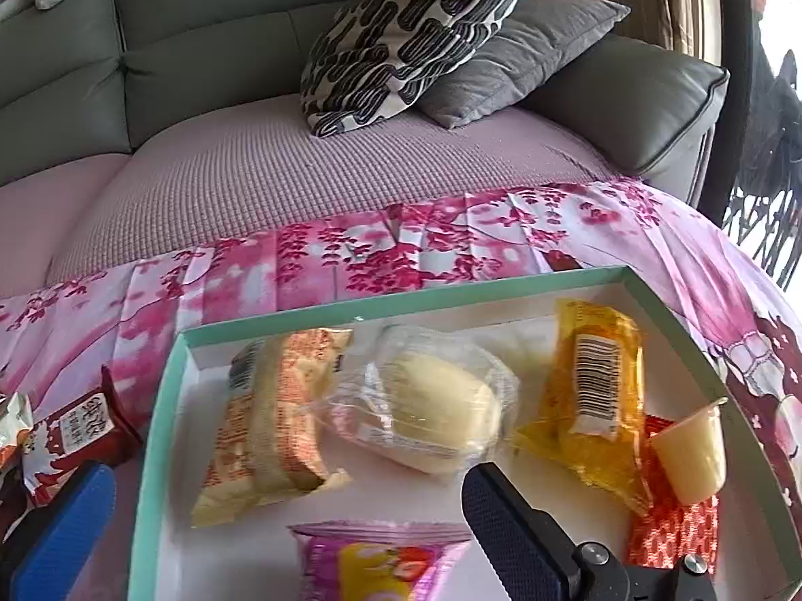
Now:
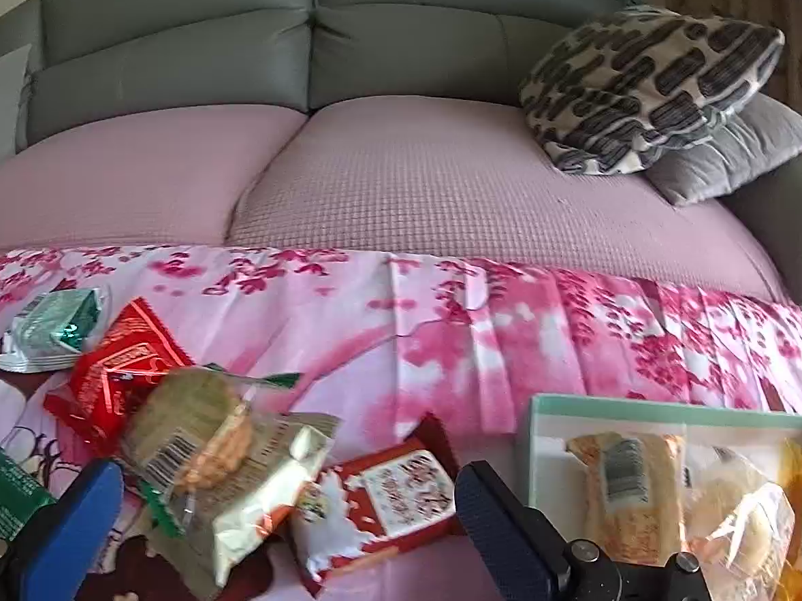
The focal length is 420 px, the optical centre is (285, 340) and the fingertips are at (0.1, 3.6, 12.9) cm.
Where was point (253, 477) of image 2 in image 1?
out of view
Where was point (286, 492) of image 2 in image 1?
[9, 437]
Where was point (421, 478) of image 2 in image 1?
[91, 411]
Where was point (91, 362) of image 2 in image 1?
out of view
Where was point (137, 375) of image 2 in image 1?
out of view
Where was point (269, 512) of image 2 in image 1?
[1, 451]
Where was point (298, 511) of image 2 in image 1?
[22, 449]
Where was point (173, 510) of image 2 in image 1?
out of view
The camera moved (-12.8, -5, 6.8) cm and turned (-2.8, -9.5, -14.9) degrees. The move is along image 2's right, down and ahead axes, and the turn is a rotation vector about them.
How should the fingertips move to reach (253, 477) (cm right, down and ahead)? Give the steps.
Match in image 1: out of view, so can't triangulate
Estimated depth ~ 14.8 cm
Right of the camera ~ -1.2 cm
Down from the camera ~ 5.0 cm
Offset = (right, down, depth) - fingertips = (-1.2, 5.0, 14.8) - (0.1, 3.6, 12.9) = (-1.3, 1.4, 1.9) cm
Between the fingers? maybe
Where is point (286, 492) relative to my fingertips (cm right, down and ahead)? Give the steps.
Match in image 1: (9, 437)
Lens distortion: too large to triangulate
Estimated depth ~ 14.9 cm
Right of the camera ~ 0.1 cm
Down from the camera ~ 5.6 cm
Offset = (right, down, depth) - fingertips = (0.1, 5.6, 14.9) - (0.1, 3.6, 12.9) = (0.0, 2.0, 2.0) cm
Between the fingers? no
